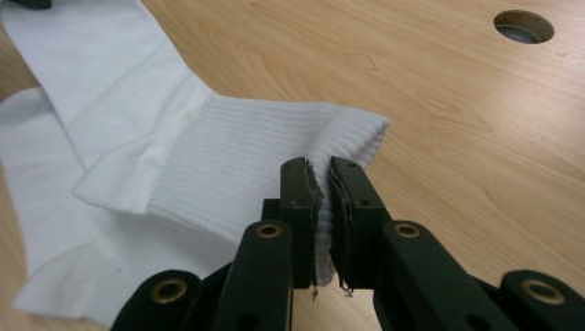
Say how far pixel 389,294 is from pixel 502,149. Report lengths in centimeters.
Roughly 19 cm.
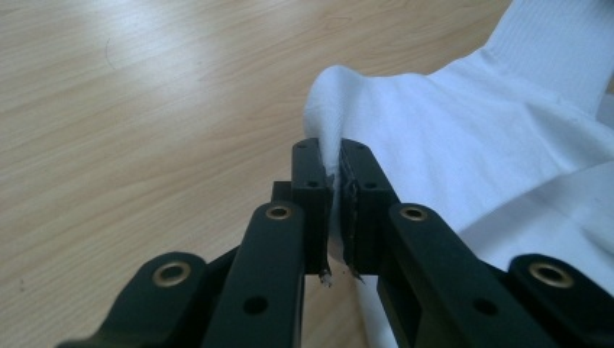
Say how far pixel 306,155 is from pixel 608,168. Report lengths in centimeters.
Roughly 22 cm.
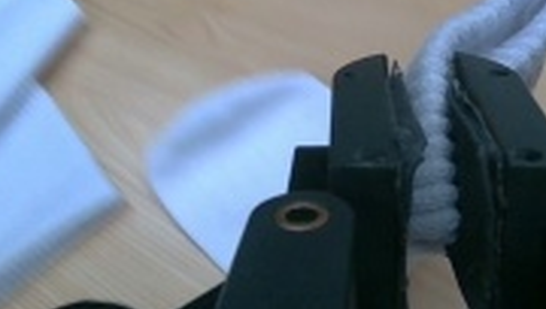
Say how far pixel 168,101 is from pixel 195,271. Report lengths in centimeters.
Roughly 8 cm.
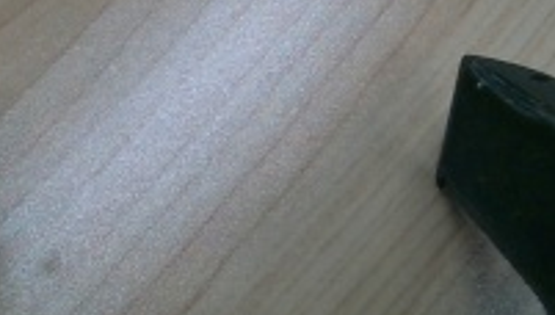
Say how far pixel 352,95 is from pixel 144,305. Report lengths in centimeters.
Roughly 5 cm.
